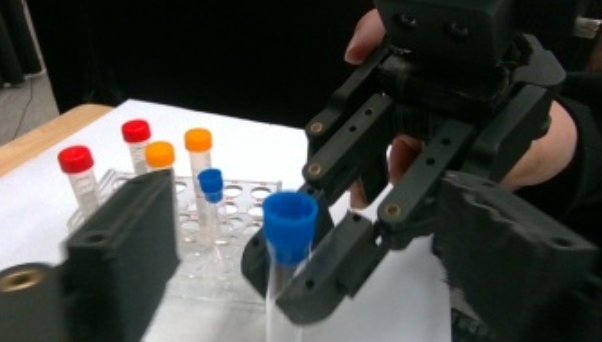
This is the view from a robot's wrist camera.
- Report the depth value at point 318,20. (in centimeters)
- 106.5 cm
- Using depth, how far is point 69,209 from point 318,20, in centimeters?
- 85.8 cm
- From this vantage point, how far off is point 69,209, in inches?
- 15.4 in
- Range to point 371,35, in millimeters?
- 187 mm
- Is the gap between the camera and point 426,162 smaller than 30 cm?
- yes
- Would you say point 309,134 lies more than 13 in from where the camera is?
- no
